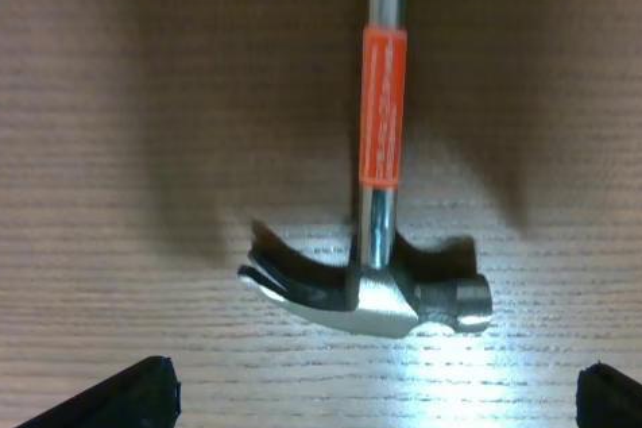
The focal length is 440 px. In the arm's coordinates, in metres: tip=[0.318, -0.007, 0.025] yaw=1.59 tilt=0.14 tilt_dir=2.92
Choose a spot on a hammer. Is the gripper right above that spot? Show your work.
Hammer: at (374, 297)
Going straight down, the gripper lands at: (373, 329)
Offset right in the picture: about 0.000 m
Offset up in the picture: about 0.010 m
Picture right, in the arm's axes = (cos(yaw), sin(yaw)) = (cos(1.59), sin(1.59)) = (-0.019, 1.000)
Picture up, in the arm's axes = (-sin(yaw), cos(yaw)) = (-1.000, -0.019)
Move = offset right * picture right + offset up * picture up = 0.000 * (-0.019, 1.000) + 0.010 * (-1.000, -0.019) = (-0.010, 0.000) m
Goal = tip + move = (0.318, -0.007) + (-0.010, 0.000) = (0.308, -0.007) m
Length of the move = sqrt((-0.010)^2 + 0.000^2) = 0.010 m
Lined up (within 0.02 m)? 0.010 < 0.02, so yes
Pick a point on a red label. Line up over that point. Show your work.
Red label: at (383, 76)
Going straight down, the gripper lands at: (373, 329)
Offset right in the picture: about 0.002 m
Offset up in the picture: about 0.064 m
Picture right, in the arm's axes = (cos(yaw), sin(yaw)) = (cos(1.59), sin(1.59)) = (-0.019, 1.000)
Picture up, in the arm's axes = (-sin(yaw), cos(yaw)) = (-1.000, -0.019)
Move = offset right * picture right + offset up * picture up = 0.002 * (-0.019, 1.000) + 0.064 * (-1.000, -0.019) = (-0.064, 0.001) m
Goal = tip + move = (0.318, -0.007) + (-0.064, 0.001) = (0.254, -0.006) m
Length of the move = sqrt((-0.064)^2 + 0.001^2) = 0.064 m
Lined up before moving (within 0.02 m)? 0.064 >= 0.02, so no
